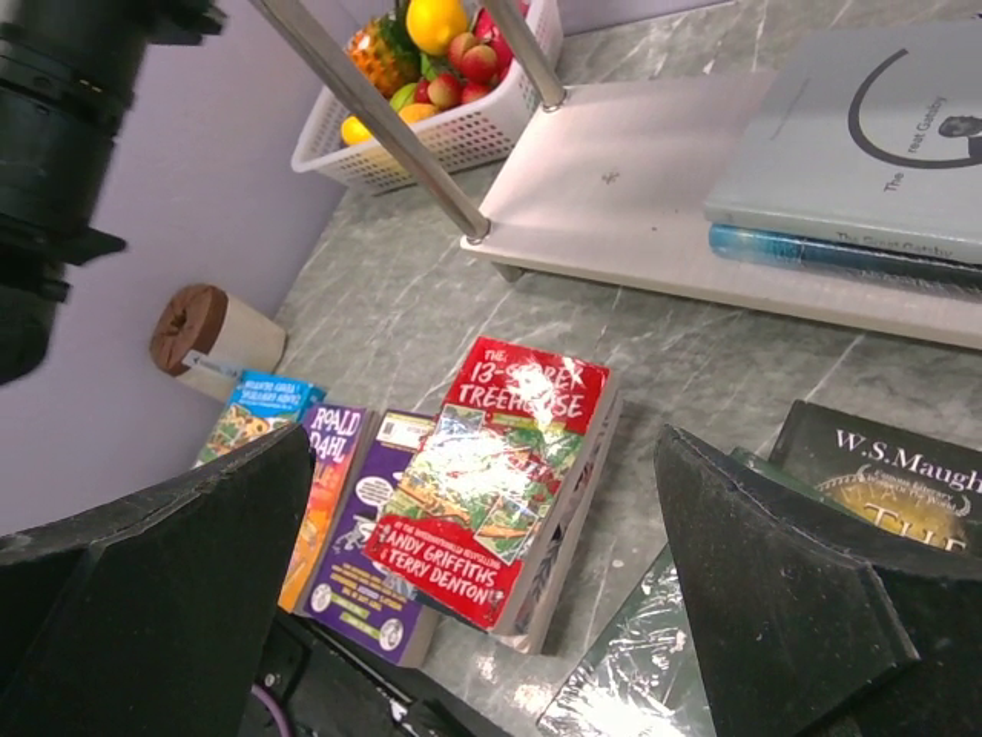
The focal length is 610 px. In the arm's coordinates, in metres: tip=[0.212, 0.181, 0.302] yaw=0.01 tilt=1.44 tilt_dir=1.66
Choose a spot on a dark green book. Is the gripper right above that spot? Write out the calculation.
Dark green book: pixel (909, 482)
Going straight down, the gripper lands at: (762, 611)
Offset right in the image ≈ 0.096 m
Offset up in the image ≈ 0.057 m
Image right, in the arm's axes = (cos(yaw), sin(yaw)) = (cos(0.01), sin(0.01)) = (1.000, 0.010)
Image up, in the arm's axes = (-sin(yaw), cos(yaw)) = (-0.010, 1.000)
Move = offset right * image right + offset up * image up = 0.096 * (1.000, 0.010) + 0.057 * (-0.010, 1.000) = (0.095, 0.058) m
Goal = tip + move = (0.212, 0.181) + (0.095, 0.058) = (0.307, 0.239) m
Length of the move = sqrt(0.095^2 + 0.058^2) = 0.111 m
Lined up (within 0.02 m)? 0.111 >= 0.02, so no
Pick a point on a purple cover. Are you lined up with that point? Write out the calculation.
Purple cover: pixel (359, 599)
Going straight down, the gripper lands at: (762, 611)
Offset right in the image ≈ -0.312 m
Offset up in the image ≈ 0.031 m
Image right, in the arm's axes = (cos(yaw), sin(yaw)) = (cos(0.01), sin(0.01)) = (1.000, 0.010)
Image up, in the arm's axes = (-sin(yaw), cos(yaw)) = (-0.010, 1.000)
Move = offset right * image right + offset up * image up = -0.312 * (1.000, 0.010) + 0.031 * (-0.010, 1.000) = (-0.312, 0.028) m
Goal = tip + move = (0.212, 0.181) + (-0.312, 0.028) = (-0.100, 0.209) m
Length of the move = sqrt((-0.312)^2 + 0.028^2) = 0.313 m
Lined up (within 0.02 m)? 0.313 >= 0.02, so no
